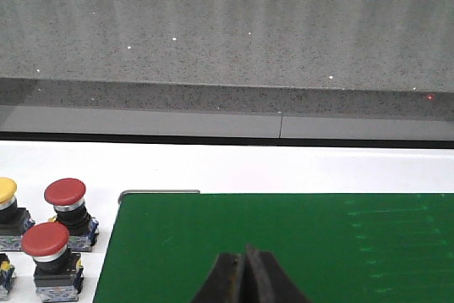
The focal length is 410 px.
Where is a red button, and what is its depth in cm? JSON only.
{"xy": [64, 192], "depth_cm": 40.2}
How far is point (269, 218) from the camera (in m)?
0.392
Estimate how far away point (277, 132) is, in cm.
59.8
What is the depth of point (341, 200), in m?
0.416
